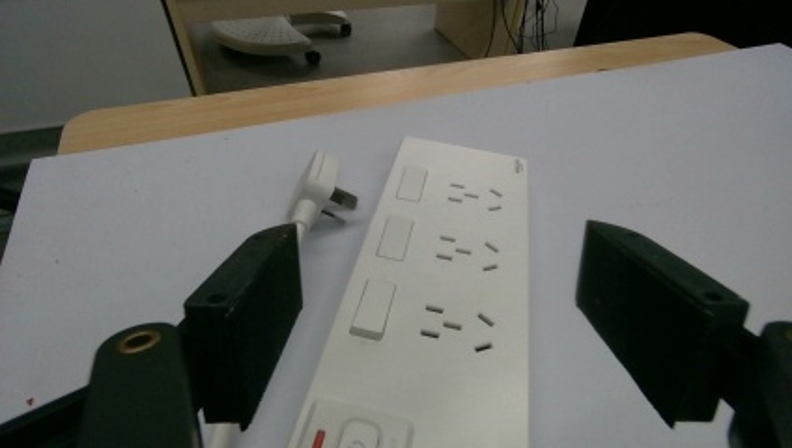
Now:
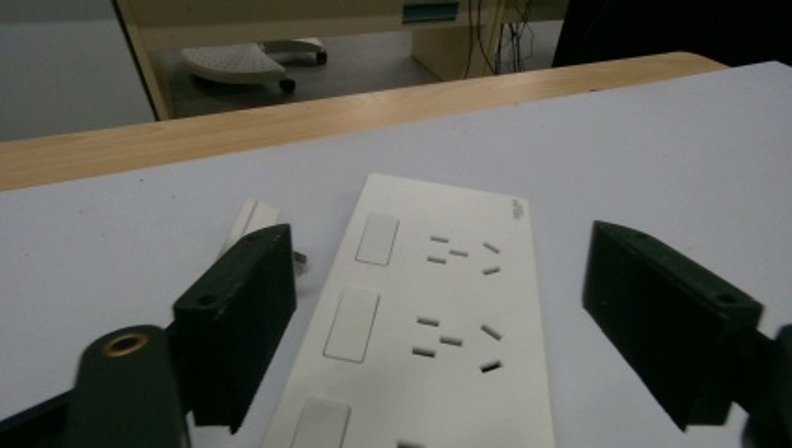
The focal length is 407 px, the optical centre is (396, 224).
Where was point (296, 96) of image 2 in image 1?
[321, 68]
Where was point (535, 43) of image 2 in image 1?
[559, 17]
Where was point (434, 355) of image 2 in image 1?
[451, 259]
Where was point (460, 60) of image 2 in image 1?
[483, 34]
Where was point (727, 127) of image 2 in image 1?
[715, 106]
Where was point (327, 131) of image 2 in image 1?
[365, 103]
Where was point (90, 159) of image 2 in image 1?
[177, 122]
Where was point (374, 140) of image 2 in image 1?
[406, 111]
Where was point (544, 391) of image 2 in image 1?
[525, 283]
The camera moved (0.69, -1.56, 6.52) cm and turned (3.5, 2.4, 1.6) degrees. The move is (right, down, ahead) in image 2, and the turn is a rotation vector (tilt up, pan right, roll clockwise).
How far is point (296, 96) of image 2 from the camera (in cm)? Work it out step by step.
In image 1: (321, 68)
Lens distortion: small
Without the rotation = (321, 68) rotated by (-3.5, -2.4, -1.6) degrees = (301, 97)
Disparity in x = 301 − 296 = 5 px, too small to triangulate
Depth by eye ≈ 166.6 cm
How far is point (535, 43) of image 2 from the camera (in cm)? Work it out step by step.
In image 1: (559, 17)
Lens distortion: small
Without the rotation = (559, 17) rotated by (-3.5, -2.4, -1.6) degrees = (530, 46)
Disparity in x = 530 − 535 = -5 px, too small to triangulate
Depth by eye ≈ 169.1 cm
